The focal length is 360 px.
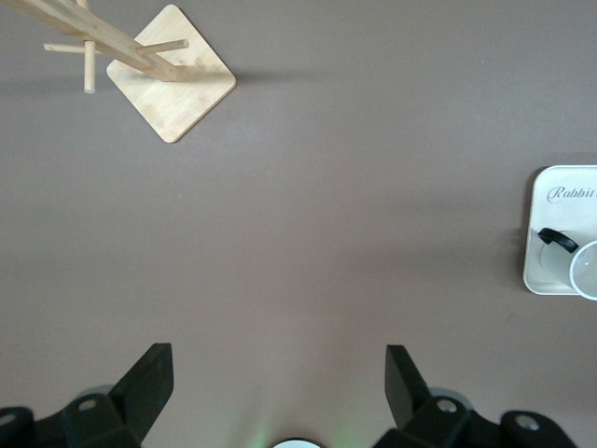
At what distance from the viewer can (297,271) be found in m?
0.649

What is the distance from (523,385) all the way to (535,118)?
0.477m

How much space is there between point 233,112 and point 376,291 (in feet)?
1.303

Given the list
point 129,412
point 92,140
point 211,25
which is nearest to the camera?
point 129,412

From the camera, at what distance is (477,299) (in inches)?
25.17

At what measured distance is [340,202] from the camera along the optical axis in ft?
2.041

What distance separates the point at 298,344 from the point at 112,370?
1.230 feet

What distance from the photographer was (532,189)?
599mm

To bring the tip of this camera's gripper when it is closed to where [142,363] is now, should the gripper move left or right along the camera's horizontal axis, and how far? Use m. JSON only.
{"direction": "left", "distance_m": 0.048}

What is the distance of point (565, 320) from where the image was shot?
0.637m

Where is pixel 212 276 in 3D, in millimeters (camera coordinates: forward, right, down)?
(661, -163, 89)

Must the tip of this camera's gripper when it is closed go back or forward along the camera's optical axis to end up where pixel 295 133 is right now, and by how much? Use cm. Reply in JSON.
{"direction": "forward", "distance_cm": 44.1}

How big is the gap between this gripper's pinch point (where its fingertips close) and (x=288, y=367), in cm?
55.9

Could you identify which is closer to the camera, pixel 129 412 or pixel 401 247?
pixel 129 412

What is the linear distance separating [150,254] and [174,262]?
4.7 cm

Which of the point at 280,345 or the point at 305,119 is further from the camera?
the point at 280,345

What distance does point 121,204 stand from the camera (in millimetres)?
646

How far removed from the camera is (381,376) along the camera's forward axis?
2.222 ft

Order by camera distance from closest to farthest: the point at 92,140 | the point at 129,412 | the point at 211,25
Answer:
the point at 129,412 < the point at 211,25 < the point at 92,140

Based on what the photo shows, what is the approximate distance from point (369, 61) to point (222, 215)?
1.164 feet

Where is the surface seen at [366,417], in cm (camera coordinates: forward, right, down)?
(69.5, 12.5, 36.7)

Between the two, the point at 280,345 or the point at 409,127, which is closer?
the point at 409,127

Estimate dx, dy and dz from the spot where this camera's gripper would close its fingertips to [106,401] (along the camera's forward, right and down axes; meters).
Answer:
(-0.057, -0.048, -0.010)

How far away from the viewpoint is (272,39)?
0.580 meters

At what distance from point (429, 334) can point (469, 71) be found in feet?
1.485

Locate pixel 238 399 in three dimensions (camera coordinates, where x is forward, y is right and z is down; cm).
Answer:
(70.5, -12.4, 33.5)

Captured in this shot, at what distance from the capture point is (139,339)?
0.694m
